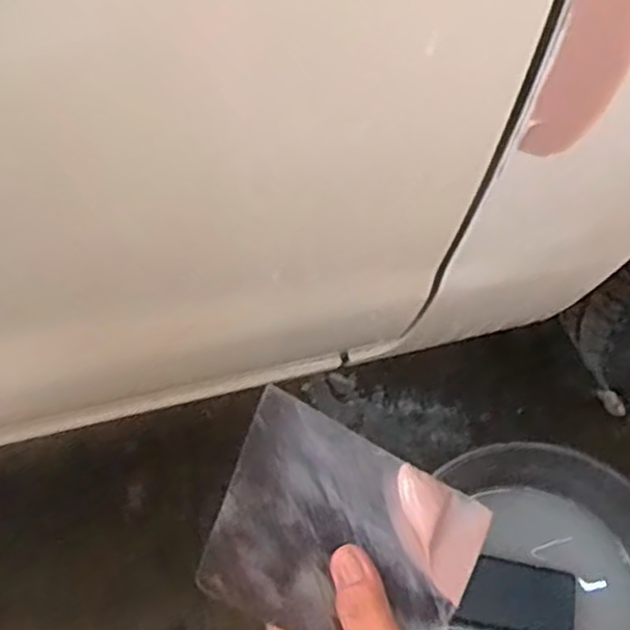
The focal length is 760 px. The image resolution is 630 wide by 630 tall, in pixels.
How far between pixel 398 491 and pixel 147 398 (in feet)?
0.743

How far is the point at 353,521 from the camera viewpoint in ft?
1.187

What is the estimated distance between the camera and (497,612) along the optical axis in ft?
2.019

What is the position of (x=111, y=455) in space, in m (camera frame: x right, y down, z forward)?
(-0.244, 0.169, 0.906)

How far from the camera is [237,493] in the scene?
33.8 cm

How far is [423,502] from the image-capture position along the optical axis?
378mm

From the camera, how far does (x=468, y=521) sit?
392 millimetres

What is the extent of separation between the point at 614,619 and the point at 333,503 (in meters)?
0.447

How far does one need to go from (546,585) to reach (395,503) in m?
0.338

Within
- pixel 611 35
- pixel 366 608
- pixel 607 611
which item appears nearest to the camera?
pixel 611 35

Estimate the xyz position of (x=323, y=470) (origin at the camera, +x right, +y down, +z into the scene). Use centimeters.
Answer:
(0.4, 7.5, 36.1)

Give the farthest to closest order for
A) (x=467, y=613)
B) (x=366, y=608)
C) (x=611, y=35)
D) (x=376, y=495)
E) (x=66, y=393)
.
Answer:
(x=467, y=613)
(x=66, y=393)
(x=376, y=495)
(x=366, y=608)
(x=611, y=35)

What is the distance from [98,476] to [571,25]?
0.756m

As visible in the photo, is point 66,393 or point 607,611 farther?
point 607,611

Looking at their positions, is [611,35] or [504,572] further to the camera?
[504,572]

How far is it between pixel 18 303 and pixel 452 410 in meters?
0.573

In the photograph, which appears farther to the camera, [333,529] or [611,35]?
[333,529]

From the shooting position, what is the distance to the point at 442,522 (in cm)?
38.2

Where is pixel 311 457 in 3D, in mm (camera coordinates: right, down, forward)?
(-1, 68, 360)

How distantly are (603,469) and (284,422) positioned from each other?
377mm

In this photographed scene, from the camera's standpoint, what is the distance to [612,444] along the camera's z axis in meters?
0.897

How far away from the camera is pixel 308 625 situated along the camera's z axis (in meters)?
0.338

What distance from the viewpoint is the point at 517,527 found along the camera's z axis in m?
0.732
